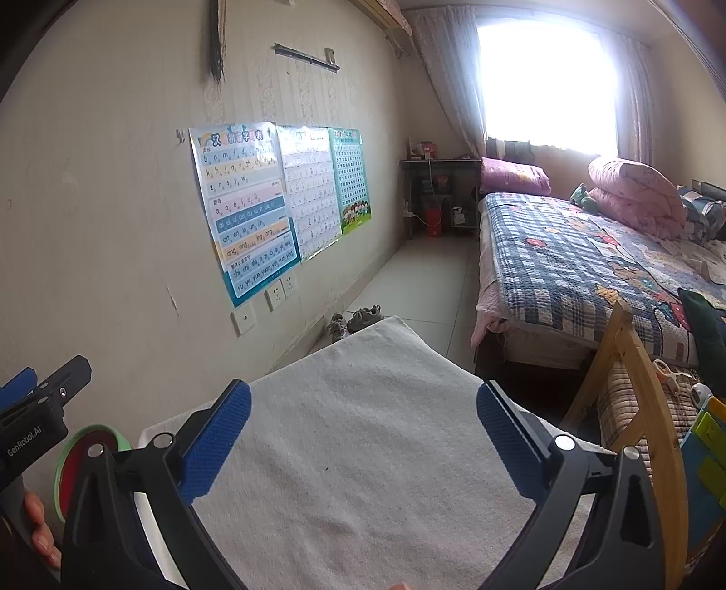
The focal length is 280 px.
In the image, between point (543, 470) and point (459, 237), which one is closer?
point (543, 470)

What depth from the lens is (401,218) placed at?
2.348 meters

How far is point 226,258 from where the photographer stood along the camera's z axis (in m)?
0.794

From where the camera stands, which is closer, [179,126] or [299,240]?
[179,126]

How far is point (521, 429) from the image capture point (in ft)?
0.240

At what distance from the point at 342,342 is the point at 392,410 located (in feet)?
0.624

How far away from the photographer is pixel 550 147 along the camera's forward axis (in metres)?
1.893

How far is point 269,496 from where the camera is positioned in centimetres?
27.2

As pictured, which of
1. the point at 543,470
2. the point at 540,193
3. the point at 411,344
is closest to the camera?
the point at 543,470

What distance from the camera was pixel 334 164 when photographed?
1294 mm

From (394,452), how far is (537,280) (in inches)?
18.74

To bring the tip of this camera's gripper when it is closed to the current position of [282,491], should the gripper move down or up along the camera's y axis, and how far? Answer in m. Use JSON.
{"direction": "down", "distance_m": 0.193}

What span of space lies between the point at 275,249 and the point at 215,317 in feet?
1.169

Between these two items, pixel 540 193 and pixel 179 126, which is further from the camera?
pixel 540 193

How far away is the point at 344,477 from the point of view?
0.969 ft

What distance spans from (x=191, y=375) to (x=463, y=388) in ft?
2.420

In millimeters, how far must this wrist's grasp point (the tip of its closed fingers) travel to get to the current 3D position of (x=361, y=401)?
295

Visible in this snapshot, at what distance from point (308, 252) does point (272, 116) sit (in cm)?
61.4

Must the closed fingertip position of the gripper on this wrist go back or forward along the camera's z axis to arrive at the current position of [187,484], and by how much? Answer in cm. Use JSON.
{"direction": "back", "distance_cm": 7.1}

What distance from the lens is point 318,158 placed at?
1167 mm

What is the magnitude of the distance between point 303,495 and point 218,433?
26.6 centimetres

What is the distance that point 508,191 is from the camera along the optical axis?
1.868m

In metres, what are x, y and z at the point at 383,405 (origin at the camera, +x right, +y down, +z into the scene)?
(0.030, 0.147, 0.392)

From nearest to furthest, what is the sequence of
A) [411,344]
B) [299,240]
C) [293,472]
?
[293,472] → [411,344] → [299,240]

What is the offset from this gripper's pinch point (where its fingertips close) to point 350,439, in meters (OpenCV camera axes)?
(-0.018, 0.142, 0.217)

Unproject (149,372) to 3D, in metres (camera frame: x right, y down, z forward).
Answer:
(-0.567, 0.176, 0.566)

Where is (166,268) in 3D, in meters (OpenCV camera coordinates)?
(-0.521, -0.098, 0.602)
